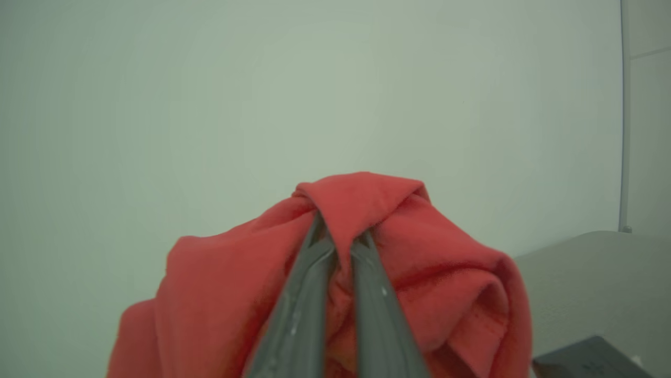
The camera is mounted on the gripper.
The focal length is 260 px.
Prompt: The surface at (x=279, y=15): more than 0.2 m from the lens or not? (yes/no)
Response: Yes.

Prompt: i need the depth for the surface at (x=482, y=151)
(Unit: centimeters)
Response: 83.0 cm.

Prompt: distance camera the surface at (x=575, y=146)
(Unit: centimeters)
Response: 100.1 cm.

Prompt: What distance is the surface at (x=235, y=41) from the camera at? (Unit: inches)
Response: 21.1 in.

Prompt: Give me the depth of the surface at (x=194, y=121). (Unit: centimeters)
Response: 51.7 cm.

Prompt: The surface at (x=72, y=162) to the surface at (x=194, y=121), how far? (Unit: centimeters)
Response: 23.1 cm.

